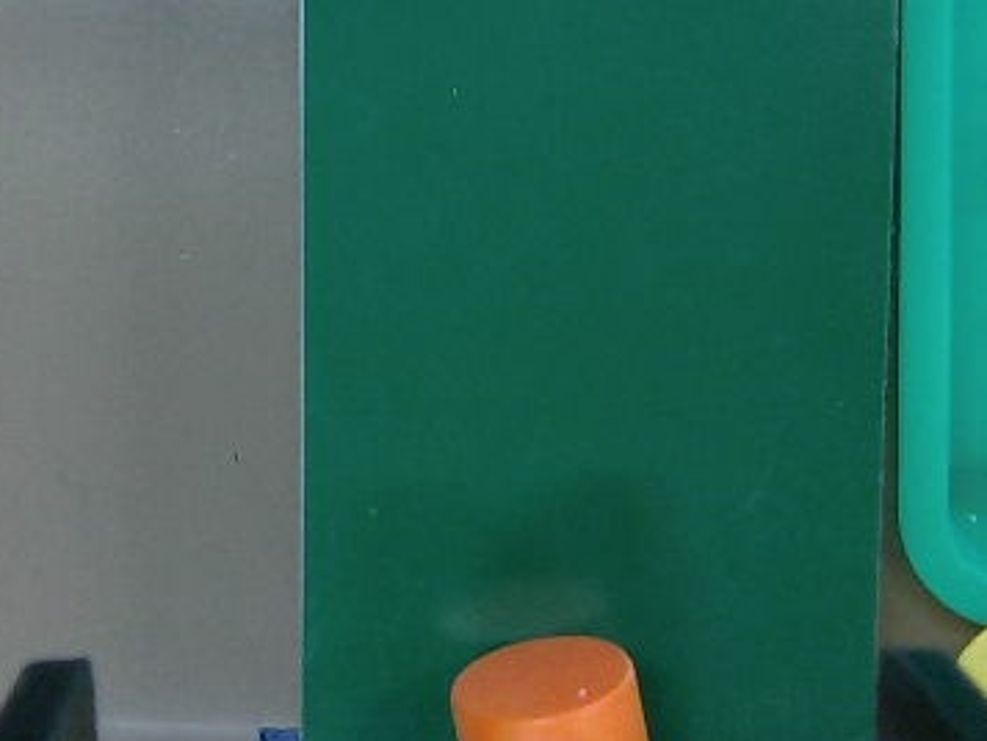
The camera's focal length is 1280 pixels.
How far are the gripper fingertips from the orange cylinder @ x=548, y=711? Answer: 14.2 cm.
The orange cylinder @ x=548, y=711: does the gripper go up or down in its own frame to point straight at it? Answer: Down.
